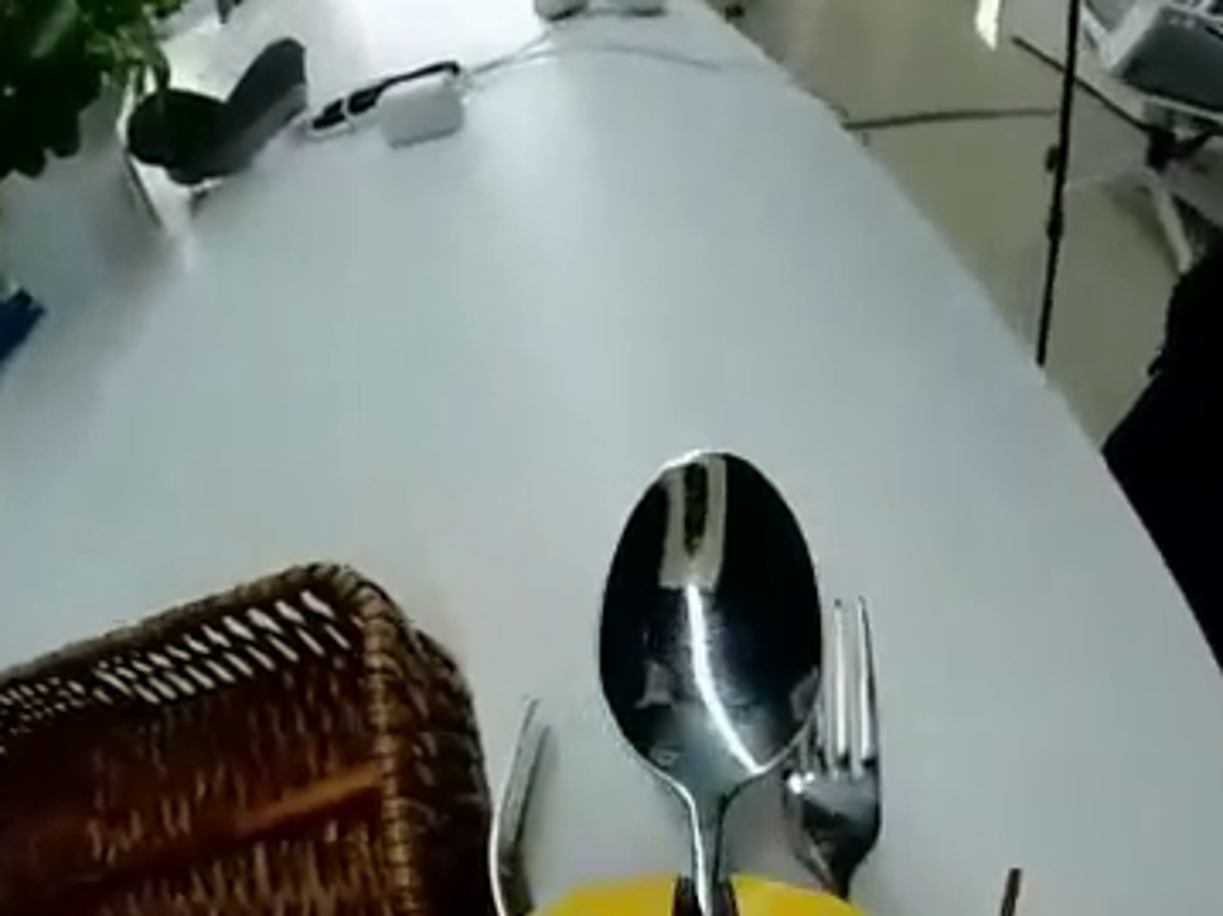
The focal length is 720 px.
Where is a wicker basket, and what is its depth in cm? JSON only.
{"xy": [206, 825], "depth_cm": 17.3}
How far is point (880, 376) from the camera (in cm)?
25.3
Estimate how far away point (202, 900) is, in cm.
16.0
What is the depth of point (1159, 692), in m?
0.18
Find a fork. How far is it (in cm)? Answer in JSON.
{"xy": [832, 784], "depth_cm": 18.0}
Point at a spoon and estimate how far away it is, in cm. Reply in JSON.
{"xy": [713, 611], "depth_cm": 12.8}
